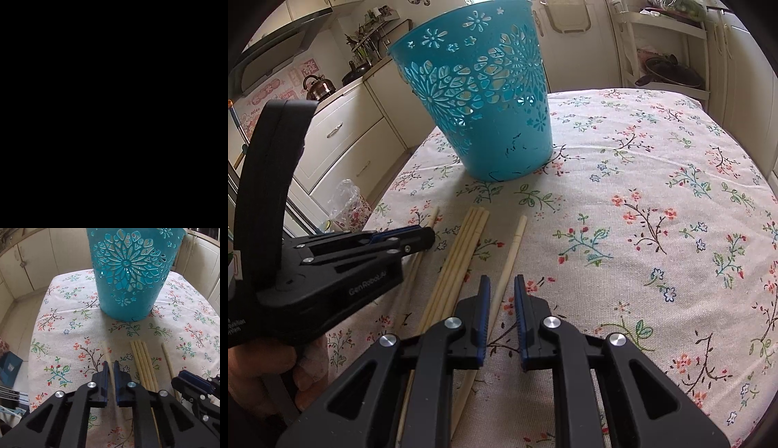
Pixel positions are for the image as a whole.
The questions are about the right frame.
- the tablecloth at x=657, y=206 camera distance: 13.0cm
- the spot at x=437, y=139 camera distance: 33.0cm
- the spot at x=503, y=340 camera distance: 11.2cm
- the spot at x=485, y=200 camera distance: 19.4cm
